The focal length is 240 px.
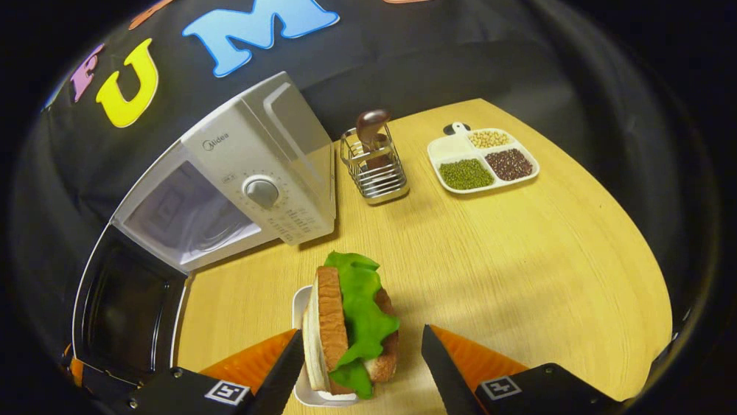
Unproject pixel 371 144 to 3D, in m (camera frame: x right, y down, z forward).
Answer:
(0.003, -0.082, 0.263)

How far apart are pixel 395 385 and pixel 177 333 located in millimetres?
480

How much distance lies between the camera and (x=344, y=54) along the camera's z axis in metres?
0.435

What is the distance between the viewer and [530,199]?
0.267 m

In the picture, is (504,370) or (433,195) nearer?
(504,370)

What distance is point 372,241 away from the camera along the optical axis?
31.6 centimetres

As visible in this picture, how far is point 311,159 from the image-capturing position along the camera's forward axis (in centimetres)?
34.2

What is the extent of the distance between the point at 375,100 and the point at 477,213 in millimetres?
397

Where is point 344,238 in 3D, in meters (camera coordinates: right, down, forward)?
(-0.035, 0.051, 0.340)

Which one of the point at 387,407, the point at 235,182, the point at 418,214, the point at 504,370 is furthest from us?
the point at 418,214

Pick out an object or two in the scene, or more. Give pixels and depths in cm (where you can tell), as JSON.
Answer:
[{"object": "divided dish", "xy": [483, 160], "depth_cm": 32.4}, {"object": "wire caddy", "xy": [375, 174]}, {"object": "sandwich", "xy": [351, 324]}, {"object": "microwave oven", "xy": [233, 184], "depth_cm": 24.5}, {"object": "wooden table", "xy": [514, 259], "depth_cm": 22.3}]

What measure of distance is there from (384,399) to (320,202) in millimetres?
286

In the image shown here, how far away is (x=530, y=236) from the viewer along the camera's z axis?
23.3 centimetres

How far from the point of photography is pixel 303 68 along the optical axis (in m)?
0.445

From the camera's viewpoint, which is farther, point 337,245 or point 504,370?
point 337,245

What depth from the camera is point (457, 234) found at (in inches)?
10.88

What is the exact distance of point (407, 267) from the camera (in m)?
0.269

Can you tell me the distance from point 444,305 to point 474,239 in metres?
0.097
